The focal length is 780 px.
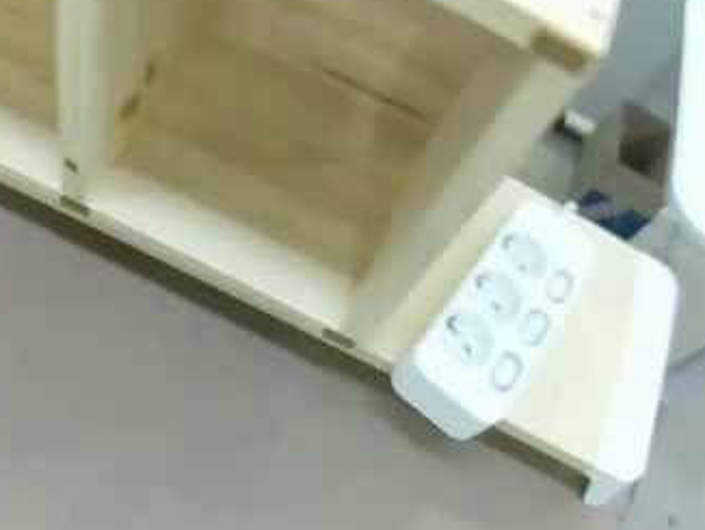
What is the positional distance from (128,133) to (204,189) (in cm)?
6.2

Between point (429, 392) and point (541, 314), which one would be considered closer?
point (429, 392)

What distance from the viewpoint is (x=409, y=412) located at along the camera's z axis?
556 millimetres

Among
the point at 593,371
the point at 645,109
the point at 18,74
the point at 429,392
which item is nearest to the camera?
the point at 429,392

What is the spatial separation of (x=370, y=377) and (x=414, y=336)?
0.06 meters

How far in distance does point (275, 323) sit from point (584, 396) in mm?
229

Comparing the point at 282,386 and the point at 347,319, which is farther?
the point at 282,386

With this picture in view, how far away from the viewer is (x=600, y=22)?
0.27 meters

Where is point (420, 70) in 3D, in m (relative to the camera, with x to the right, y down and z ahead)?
(0.048, -0.136, 0.537)

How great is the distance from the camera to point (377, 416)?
54.6cm

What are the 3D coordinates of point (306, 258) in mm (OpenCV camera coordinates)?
(-30, -4, 505)

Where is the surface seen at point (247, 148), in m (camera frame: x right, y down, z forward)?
(-0.071, -0.081, 0.532)

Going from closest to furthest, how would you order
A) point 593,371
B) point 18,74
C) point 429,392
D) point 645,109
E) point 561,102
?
point 561,102
point 429,392
point 18,74
point 593,371
point 645,109

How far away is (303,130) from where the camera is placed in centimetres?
55.1

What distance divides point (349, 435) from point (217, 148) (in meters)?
0.22

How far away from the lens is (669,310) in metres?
0.61

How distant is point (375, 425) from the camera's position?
1.781ft

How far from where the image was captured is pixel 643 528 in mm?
1592

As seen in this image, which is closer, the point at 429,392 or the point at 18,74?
the point at 429,392

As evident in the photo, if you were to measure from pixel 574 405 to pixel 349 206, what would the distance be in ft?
0.69

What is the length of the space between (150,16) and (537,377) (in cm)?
34.7

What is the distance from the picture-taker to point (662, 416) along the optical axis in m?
1.75

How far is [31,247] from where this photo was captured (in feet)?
1.73
